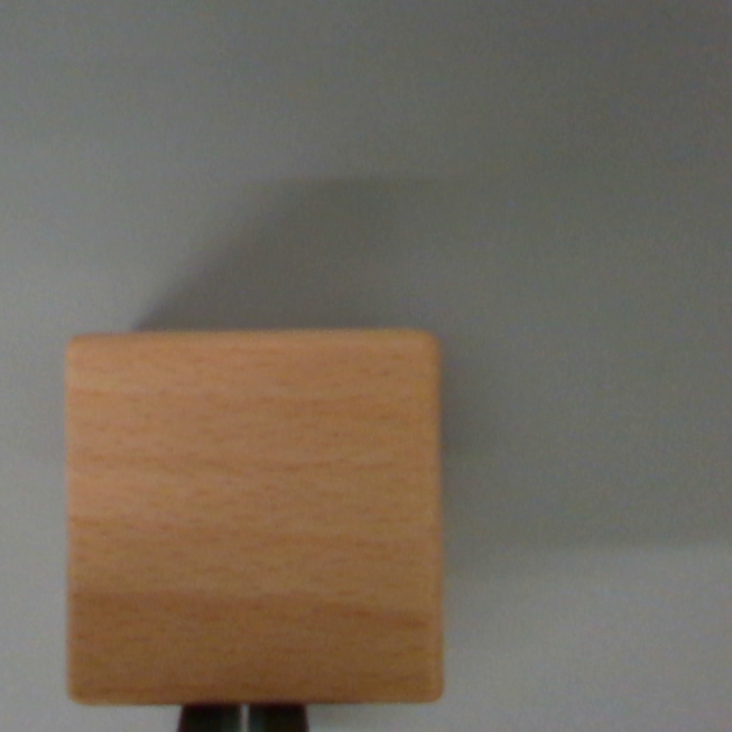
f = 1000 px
Teleop here, how wide is the light wooden cube so I can set the jaws? Report lengths in cm. Reply in plain English. Answer: Looks like 4.3cm.
distance from camera to the light wooden cube? Report lengths in cm. Reply in plain English. Answer: Approximately 11.7cm.
